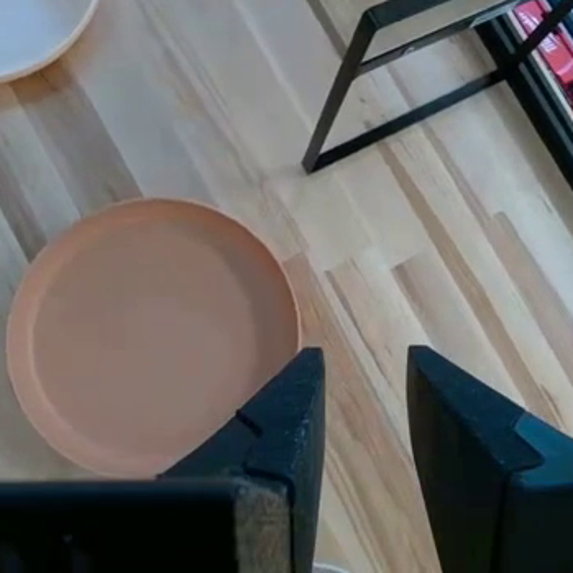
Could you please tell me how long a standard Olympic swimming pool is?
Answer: A standard Olympic swimming pool is 50 metres long.
Looking at the gripper, is the terracotta plate seen at (153,337) off to its left or its right?
Answer: left
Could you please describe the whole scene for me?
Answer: The view looks down on a light wood-grain surface, with dark gripper jaws at the bottom edge. An empty pinkish-orange plate lies on the left, and part of a pale round dish shows in the top left corner. A thin black frame stands at the upper right, near something red at the edge.
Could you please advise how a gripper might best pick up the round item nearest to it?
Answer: Pinch it gently by the raised rim.
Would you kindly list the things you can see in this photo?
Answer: Two round dishes, a black frame, something red, gripper jaws, a wooden surface.
